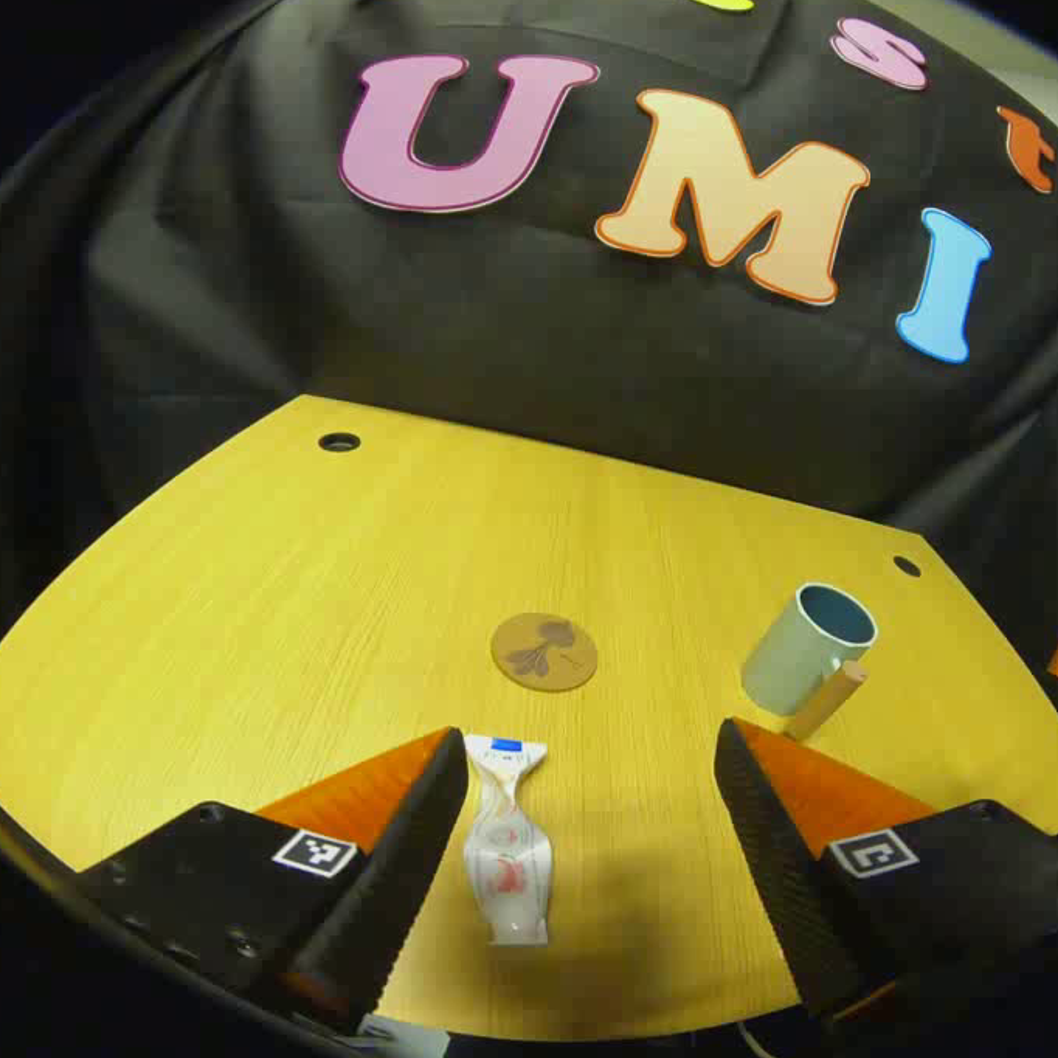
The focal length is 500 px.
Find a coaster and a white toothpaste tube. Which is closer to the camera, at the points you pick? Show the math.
Coaster: at (545, 655), depth ≈ 37.0 cm
White toothpaste tube: at (511, 857), depth ≈ 20.2 cm
Compare the depths: 20.2 < 37.0
Closer: white toothpaste tube
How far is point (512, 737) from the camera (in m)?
0.298
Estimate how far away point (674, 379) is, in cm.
65.6
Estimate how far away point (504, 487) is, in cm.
57.8
